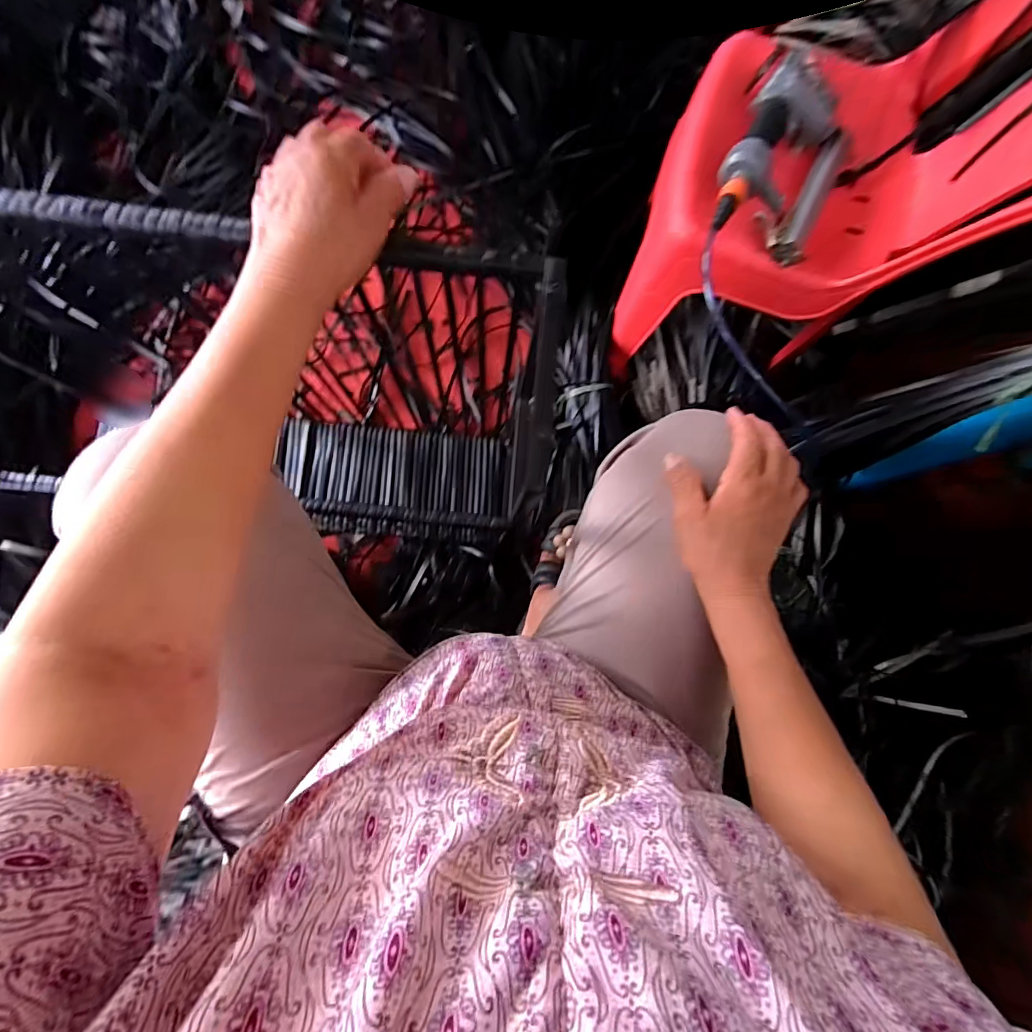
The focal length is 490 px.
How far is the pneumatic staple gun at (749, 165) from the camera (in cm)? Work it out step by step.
Opposite edges: (801, 50), (715, 231)
Actual size ≈ 24.2 cm
Size in pixels = √((801 - 715)² + (231 - 50)²) = 200 px
Distance = focal length × actual size / size in pixels = 490 × 24.2 / 200 = 59.3 cm
